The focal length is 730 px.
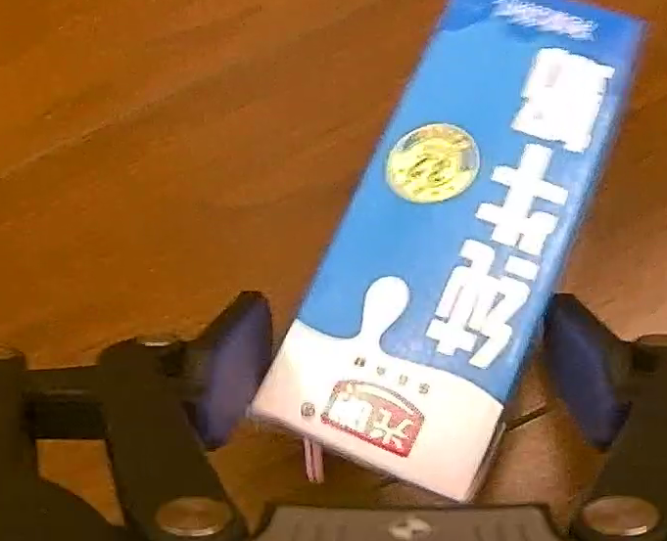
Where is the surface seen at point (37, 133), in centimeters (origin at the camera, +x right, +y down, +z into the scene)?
(-10.5, -4.4, 23.6)

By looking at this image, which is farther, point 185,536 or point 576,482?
point 576,482

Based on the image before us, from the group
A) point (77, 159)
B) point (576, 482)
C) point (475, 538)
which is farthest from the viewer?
point (77, 159)

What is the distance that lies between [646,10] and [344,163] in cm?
10.5

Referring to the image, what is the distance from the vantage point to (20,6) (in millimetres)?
267

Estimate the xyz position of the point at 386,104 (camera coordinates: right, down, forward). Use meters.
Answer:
(0.015, -0.048, 0.206)

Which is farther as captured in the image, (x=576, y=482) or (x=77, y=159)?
(x=77, y=159)

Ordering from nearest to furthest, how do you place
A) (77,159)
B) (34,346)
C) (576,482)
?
(576,482)
(34,346)
(77,159)

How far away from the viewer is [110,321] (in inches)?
7.94

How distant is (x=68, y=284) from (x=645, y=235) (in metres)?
0.17

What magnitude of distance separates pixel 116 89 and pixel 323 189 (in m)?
0.09

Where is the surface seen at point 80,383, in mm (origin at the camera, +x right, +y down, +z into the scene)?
(-35, 17, 95)

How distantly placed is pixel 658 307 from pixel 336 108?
0.11 metres

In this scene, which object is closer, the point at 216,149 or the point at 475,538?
the point at 475,538

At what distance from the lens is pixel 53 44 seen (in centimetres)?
25.2

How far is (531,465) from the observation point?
0.527ft

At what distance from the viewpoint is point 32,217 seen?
223 mm

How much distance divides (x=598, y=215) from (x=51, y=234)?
0.16 m

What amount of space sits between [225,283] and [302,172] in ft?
0.13

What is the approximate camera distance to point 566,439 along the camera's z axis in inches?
6.33

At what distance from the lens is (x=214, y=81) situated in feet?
0.74

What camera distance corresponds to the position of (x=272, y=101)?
21.6 centimetres

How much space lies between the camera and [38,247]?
0.22 metres
